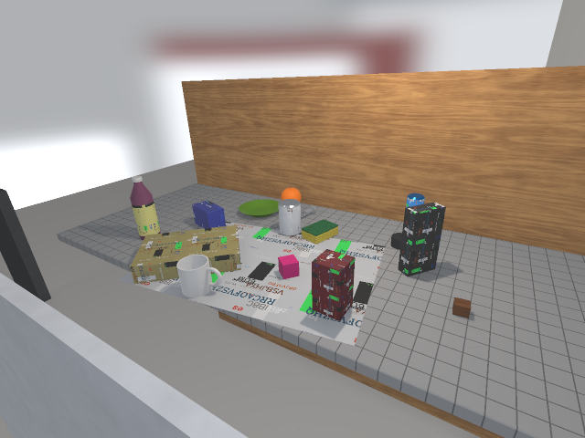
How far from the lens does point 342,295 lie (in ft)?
2.206

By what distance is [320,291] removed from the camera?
2.274ft

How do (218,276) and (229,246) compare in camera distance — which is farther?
(229,246)

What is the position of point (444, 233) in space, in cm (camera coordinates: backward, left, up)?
(-105.8, -50.7, -4.7)

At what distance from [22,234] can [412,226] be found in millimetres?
2458

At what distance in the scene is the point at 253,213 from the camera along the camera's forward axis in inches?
49.68

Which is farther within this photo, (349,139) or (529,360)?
(349,139)

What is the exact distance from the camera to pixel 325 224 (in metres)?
1.064

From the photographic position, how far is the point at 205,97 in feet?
4.775

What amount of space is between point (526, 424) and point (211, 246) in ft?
2.498

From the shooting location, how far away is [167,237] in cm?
97.4

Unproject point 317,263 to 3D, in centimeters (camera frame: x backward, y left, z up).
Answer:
(-67.0, -5.3, -9.3)

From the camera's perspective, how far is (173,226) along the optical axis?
1.177 m

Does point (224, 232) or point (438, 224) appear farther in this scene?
point (224, 232)

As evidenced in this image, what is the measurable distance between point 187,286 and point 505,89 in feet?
3.273

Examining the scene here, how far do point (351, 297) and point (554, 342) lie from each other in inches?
15.57

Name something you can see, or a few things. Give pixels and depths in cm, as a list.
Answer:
- bottle (143, 209): 103.9 cm
- block (288, 266): 83.3 cm
- box (208, 214): 108.9 cm
- mug (197, 277): 76.7 cm

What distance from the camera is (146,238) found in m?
0.973
